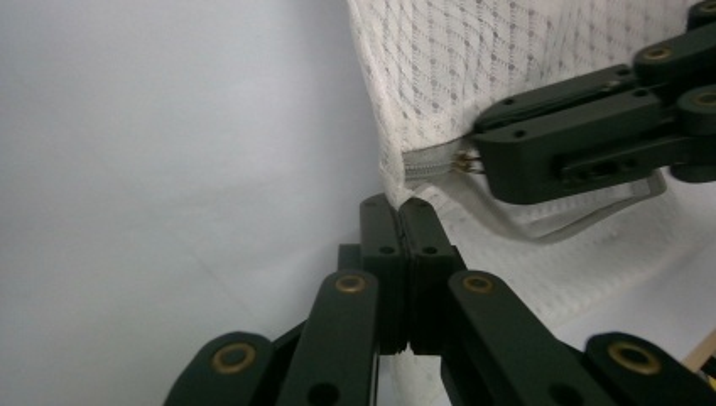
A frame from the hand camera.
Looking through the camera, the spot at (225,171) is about 119 millimetres away.
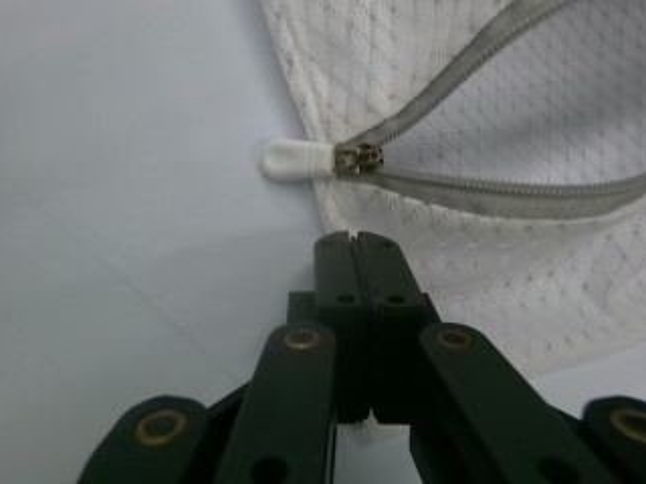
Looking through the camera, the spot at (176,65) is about 117 millimetres away.
